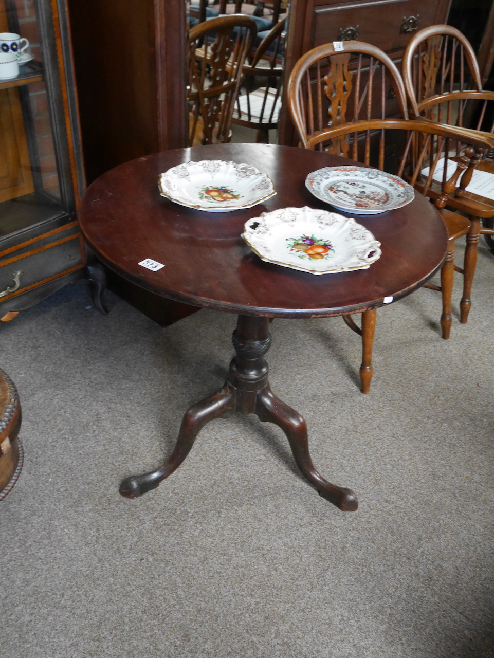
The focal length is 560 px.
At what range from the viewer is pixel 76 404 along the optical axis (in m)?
1.79

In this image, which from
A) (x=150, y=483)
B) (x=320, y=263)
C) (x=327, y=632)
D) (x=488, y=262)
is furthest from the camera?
(x=488, y=262)

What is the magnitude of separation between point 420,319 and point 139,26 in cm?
149

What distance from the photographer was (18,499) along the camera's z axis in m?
1.50

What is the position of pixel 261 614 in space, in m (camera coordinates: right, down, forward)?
(0.03, 0.66, 1.28)

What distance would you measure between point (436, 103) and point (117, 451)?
177 centimetres

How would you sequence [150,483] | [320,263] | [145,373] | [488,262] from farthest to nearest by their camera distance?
[488,262]
[145,373]
[150,483]
[320,263]

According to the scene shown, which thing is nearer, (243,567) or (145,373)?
(243,567)

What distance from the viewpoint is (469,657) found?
1.24 metres

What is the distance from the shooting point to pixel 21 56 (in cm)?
163

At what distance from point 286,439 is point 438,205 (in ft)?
2.96

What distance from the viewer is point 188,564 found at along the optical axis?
1.37 meters

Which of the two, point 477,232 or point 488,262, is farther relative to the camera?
point 488,262

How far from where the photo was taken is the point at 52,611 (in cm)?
126

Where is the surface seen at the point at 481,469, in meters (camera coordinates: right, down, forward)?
(0.71, 0.42, 1.67)

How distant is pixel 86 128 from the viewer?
209 centimetres

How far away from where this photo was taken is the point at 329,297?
1.00 m

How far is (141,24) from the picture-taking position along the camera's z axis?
1.68 meters

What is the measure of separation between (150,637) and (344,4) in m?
2.13

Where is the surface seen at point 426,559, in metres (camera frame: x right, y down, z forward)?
(0.46, 0.59, 1.42)

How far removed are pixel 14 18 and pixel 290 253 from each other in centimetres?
118

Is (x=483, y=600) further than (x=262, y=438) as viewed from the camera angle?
No

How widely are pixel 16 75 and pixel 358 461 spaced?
153cm
